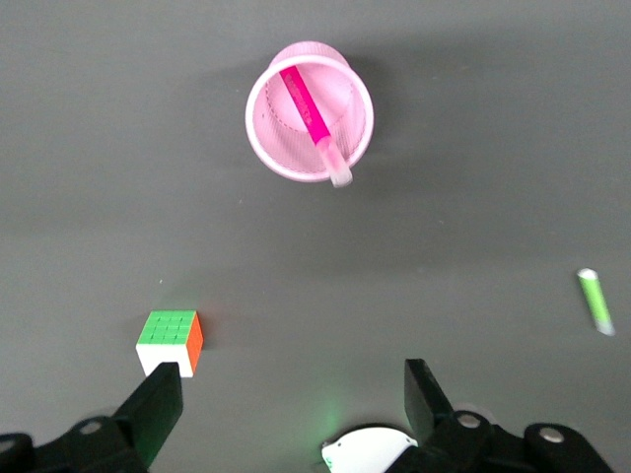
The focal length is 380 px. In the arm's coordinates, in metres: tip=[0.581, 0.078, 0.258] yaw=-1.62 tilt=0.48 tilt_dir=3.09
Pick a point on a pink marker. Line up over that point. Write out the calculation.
Pink marker: pixel (329, 153)
Where the gripper would land: (306, 161)
Offset right in the image ≈ 0.020 m
Offset up in the image ≈ 0.042 m
Image right, in the arm's axes = (cos(yaw), sin(yaw)) = (cos(-1.62), sin(-1.62)) = (-0.049, -0.999)
Image up, in the arm's axes = (-sin(yaw), cos(yaw)) = (0.999, -0.049)
Move = offset right * image right + offset up * image up = 0.020 * (-0.049, -0.999) + 0.042 * (0.999, -0.049) = (0.041, -0.022) m
New position = tip + move = (0.581, 0.078) + (0.041, -0.022) = (0.622, 0.056) m
Distance to move = sqrt(0.041^2 + (-0.022)^2) = 0.047 m
Lined up before moving (within 0.02 m)? 0.047 >= 0.02, so no
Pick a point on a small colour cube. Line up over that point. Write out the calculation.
Small colour cube: pixel (172, 337)
Where the gripper would land: (306, 161)
Offset right in the image ≈ -0.172 m
Offset up in the image ≈ -0.208 m
Image right, in the arm's axes = (cos(yaw), sin(yaw)) = (cos(-1.62), sin(-1.62)) = (-0.049, -0.999)
Image up, in the arm's axes = (-sin(yaw), cos(yaw)) = (0.999, -0.049)
Move = offset right * image right + offset up * image up = -0.172 * (-0.049, -0.999) + (-0.208) * (0.999, -0.049) = (-0.199, 0.182) m
New position = tip + move = (0.581, 0.078) + (-0.199, 0.182) = (0.382, 0.260) m
Distance to move = sqrt((-0.199)^2 + 0.182^2) = 0.270 m
Lined up before moving (within 0.02 m)? 0.270 >= 0.02, so no
